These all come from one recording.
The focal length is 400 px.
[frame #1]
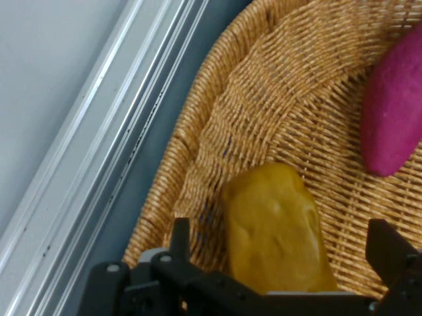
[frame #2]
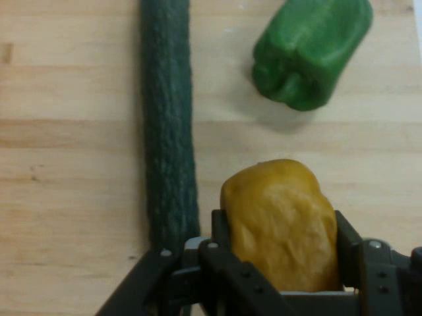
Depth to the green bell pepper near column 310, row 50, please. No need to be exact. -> 26 centimeters
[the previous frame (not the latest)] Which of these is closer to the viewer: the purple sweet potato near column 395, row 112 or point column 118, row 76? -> the purple sweet potato near column 395, row 112
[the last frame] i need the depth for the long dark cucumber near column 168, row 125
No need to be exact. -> 28 centimeters
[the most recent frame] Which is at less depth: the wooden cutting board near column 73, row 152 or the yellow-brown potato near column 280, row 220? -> the yellow-brown potato
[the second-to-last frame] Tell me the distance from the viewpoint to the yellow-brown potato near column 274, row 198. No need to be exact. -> 22 centimeters
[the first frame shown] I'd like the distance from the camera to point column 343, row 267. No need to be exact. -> 25 centimeters
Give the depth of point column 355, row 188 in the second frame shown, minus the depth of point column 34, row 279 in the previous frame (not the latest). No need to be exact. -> -5 centimeters
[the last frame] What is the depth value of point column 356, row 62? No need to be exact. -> 31 centimeters
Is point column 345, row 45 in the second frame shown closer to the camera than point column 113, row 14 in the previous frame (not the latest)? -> yes
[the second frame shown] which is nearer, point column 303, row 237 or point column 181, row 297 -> point column 181, row 297
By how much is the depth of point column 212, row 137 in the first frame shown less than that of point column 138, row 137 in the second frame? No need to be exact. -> 6 centimeters
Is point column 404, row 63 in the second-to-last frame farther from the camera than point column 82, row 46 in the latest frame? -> no
